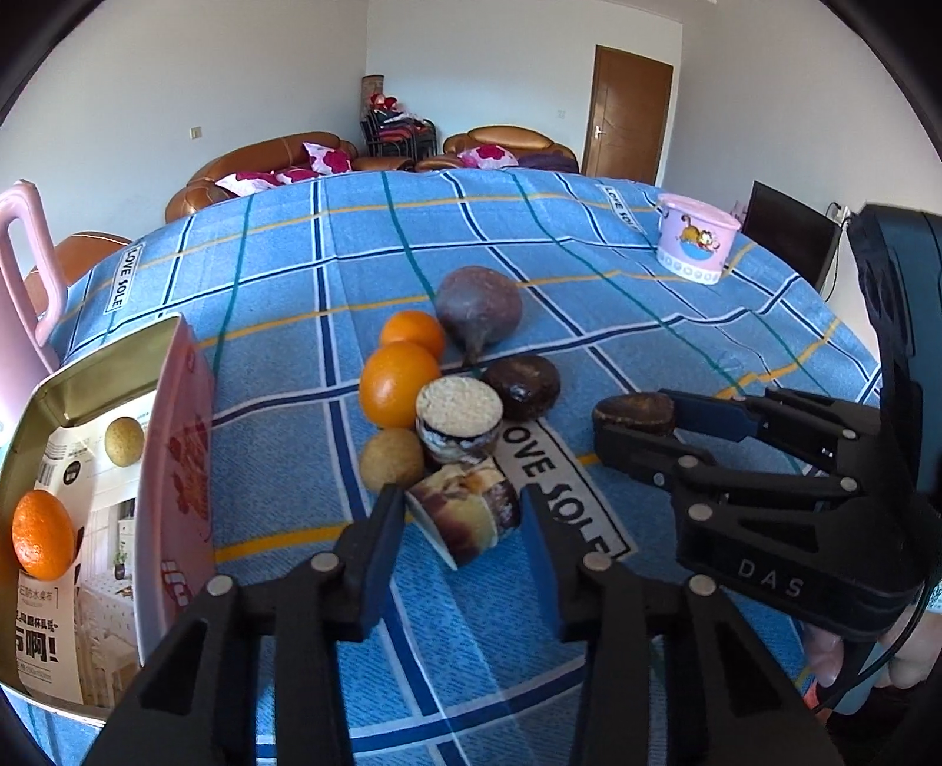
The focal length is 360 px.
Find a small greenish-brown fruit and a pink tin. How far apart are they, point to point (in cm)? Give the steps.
Small greenish-brown fruit: pixel (390, 458), depth ~ 12.7 cm
Pink tin: pixel (698, 235), depth ~ 29.2 cm
Offset across the image ~ 34.2 cm
Depth offset = 29.2 - 12.7 = 16.5 cm
Total distance = sqrt(offset across the image**2 + depth offset**2) = sqrt(34.2**2 + 16.5**2) = 38.0 cm
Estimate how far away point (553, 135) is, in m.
3.079
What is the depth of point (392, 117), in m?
2.856
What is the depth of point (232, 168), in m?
1.699
